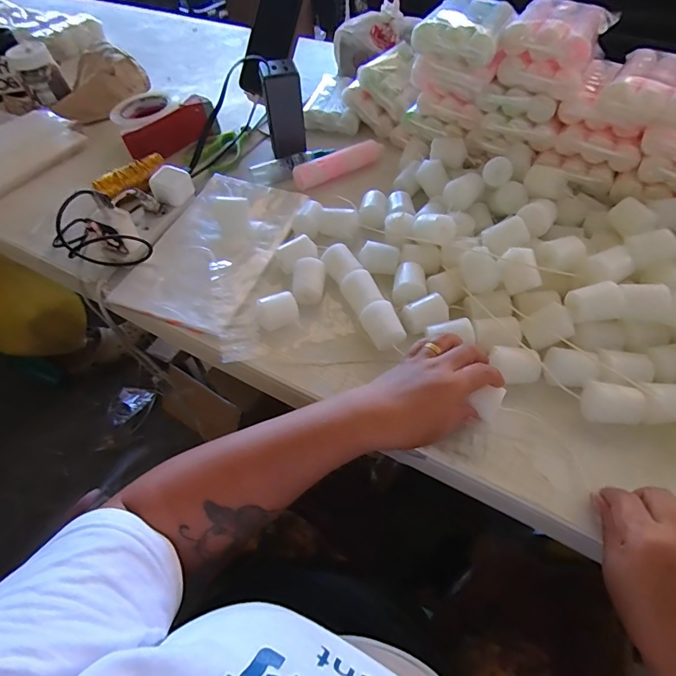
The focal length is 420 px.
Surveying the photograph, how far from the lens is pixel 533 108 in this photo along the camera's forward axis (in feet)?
1.81

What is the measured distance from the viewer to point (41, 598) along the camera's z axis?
23.2 cm

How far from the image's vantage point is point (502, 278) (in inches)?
17.87

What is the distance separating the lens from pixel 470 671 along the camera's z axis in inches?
15.74

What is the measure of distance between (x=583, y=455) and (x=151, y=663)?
357 millimetres

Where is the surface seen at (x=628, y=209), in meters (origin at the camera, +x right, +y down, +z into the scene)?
(0.330, -0.146, 0.475)

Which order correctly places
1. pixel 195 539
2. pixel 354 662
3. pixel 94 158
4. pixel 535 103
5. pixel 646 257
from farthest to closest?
pixel 94 158
pixel 535 103
pixel 646 257
pixel 195 539
pixel 354 662

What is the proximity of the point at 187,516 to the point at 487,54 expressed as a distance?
1.892 feet

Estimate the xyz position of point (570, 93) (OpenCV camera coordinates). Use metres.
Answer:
(0.293, -0.308, 0.524)

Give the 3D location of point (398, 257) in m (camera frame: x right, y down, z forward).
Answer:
(0.073, -0.097, 0.504)

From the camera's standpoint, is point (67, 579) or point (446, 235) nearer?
point (67, 579)

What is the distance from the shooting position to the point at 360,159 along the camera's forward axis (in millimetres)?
636

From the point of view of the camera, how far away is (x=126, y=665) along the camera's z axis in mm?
196

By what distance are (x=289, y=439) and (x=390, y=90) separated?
582 millimetres

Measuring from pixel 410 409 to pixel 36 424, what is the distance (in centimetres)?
139.5

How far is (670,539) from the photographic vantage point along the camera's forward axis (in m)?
0.27

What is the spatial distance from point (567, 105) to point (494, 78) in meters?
0.10

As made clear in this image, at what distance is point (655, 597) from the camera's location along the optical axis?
0.27m

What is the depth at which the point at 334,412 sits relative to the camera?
13.23 inches

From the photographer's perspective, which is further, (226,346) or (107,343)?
(107,343)

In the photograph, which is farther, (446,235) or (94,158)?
(94,158)

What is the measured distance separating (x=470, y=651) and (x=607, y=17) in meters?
0.78

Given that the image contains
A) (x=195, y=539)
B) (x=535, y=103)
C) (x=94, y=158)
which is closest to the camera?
(x=195, y=539)
